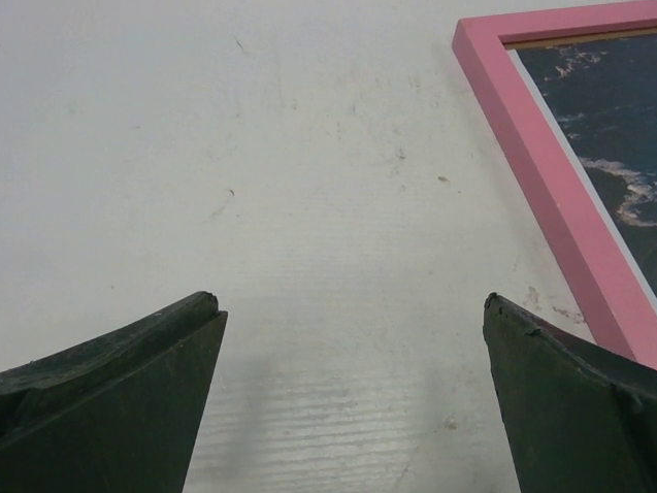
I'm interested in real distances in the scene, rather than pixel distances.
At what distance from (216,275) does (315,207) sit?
0.201ft

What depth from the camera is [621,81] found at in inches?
10.89

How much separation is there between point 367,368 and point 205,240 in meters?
0.103

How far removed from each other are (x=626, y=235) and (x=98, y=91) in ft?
1.035

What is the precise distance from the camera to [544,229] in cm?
22.9

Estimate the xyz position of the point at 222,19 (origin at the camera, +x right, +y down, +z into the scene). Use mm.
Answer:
(-73, -156, 314)

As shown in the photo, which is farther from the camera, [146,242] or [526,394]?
[146,242]

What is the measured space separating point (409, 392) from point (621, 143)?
7.76 inches

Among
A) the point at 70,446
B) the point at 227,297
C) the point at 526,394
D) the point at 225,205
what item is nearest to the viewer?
the point at 70,446

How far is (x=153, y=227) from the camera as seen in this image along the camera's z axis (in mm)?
234

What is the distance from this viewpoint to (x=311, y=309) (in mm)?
211

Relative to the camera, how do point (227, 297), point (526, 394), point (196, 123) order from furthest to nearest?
point (196, 123), point (227, 297), point (526, 394)

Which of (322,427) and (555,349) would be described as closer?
(555,349)

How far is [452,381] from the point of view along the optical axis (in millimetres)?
194

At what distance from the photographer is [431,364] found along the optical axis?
19.8cm

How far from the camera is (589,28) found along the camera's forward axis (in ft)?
0.960

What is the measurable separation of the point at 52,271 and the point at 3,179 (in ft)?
0.222

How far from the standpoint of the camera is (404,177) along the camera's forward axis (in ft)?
0.812

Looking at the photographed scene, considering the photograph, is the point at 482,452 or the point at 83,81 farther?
the point at 83,81

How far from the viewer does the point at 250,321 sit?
209mm

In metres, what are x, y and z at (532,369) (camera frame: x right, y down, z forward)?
(0.047, 0.028, 0.099)

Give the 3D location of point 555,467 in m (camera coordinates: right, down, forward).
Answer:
(0.046, 0.045, 0.086)

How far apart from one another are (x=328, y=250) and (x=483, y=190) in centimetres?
9.4
